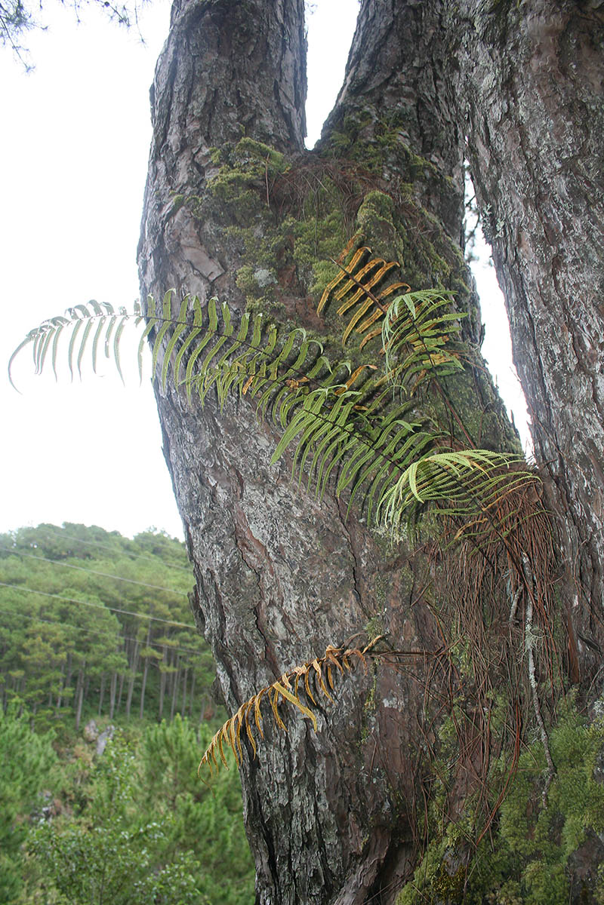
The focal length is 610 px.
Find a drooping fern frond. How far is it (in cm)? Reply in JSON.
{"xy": [303, 394], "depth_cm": 96.4}
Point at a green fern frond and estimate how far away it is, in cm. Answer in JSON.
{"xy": [451, 484], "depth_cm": 87.9}
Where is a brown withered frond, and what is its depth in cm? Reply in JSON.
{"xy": [285, 691], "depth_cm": 87.2}
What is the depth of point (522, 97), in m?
0.884
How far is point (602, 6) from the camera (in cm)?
86.1
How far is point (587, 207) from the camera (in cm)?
81.4
